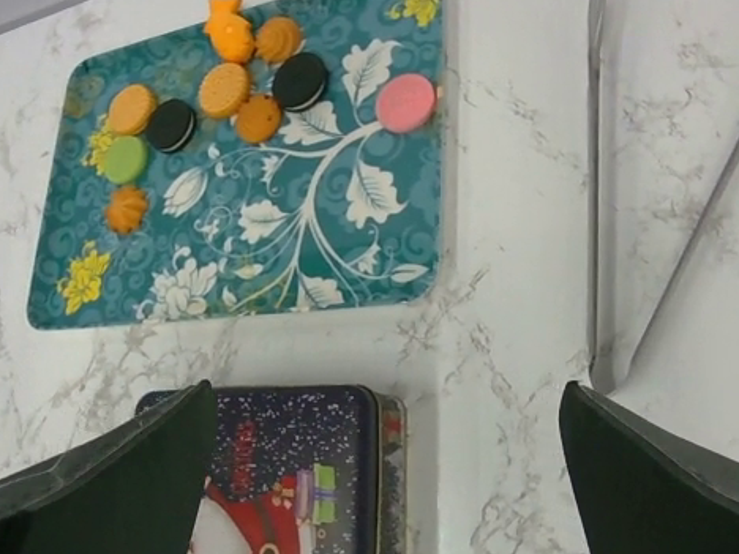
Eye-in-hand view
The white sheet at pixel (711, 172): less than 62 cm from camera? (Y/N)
Y
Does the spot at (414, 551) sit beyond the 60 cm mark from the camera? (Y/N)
N
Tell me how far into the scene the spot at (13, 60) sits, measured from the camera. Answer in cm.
69.2 cm from the camera.
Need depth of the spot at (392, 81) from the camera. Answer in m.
Roughly 0.452 m from the viewpoint.
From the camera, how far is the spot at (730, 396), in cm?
31.4 cm or so.
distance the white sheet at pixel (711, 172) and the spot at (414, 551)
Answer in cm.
About 28.2 cm.
